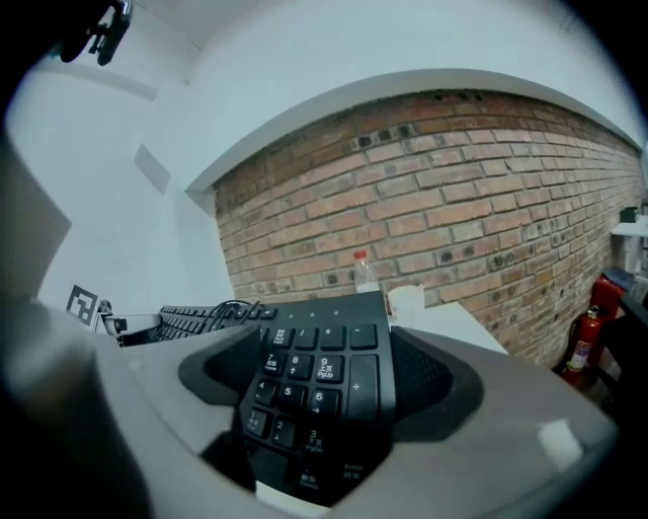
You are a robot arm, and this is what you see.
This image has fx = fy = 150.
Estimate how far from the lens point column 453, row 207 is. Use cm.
It's 36.4 centimetres away.

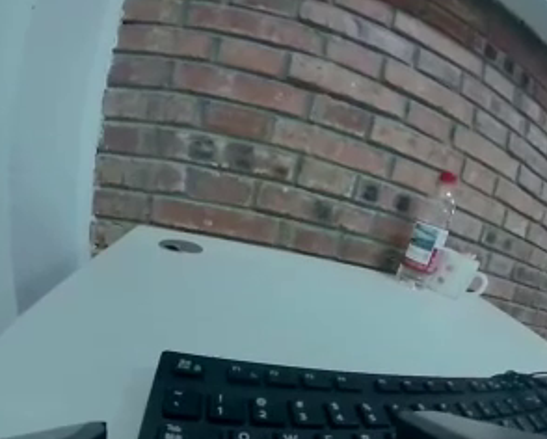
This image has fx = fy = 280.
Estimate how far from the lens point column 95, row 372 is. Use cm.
It's 12.5 centimetres away.

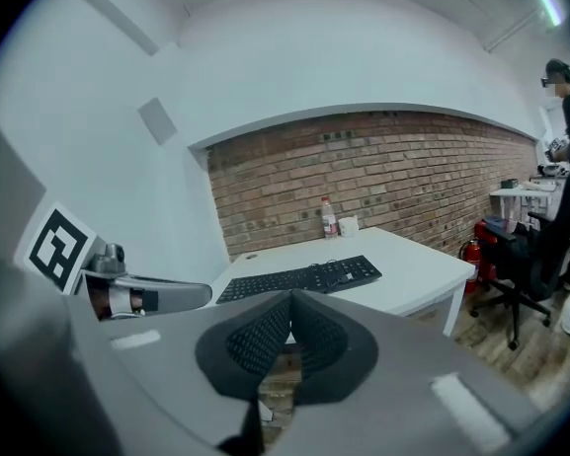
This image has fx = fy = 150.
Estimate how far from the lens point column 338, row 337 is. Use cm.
It's 6.3 centimetres away.

